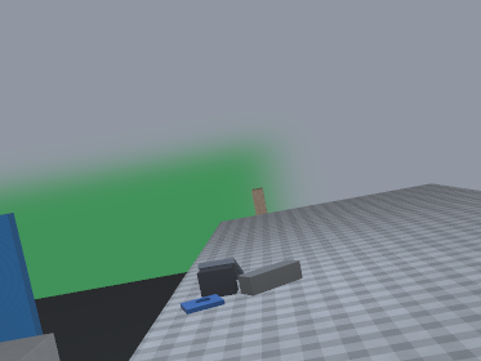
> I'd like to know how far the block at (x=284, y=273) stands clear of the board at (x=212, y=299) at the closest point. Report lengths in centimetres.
4.2 centimeters
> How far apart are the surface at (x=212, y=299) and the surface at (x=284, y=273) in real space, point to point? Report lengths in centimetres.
14.1 centimeters
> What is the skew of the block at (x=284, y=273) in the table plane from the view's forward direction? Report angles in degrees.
57 degrees
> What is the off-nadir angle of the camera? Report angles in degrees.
88 degrees
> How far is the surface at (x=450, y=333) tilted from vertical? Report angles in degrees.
90 degrees
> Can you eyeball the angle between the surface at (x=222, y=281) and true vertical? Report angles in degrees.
0 degrees
